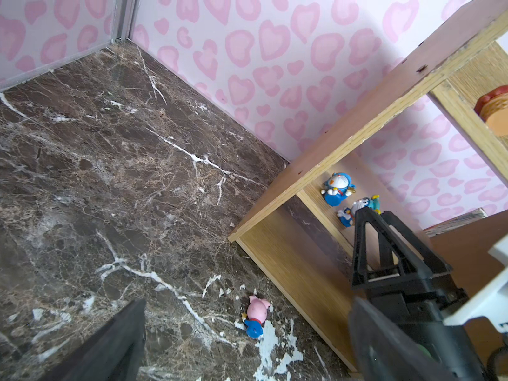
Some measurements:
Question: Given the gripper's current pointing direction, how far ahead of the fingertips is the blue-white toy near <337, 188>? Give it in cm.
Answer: Something like 18.2 cm.

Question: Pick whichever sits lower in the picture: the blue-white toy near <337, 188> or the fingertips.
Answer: In the picture, the fingertips appear lower than the blue-white toy near <337, 188>.

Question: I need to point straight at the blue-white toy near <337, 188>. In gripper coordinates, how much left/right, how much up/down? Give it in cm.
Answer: Shift 11.4 cm to the right and 3.4 cm down.

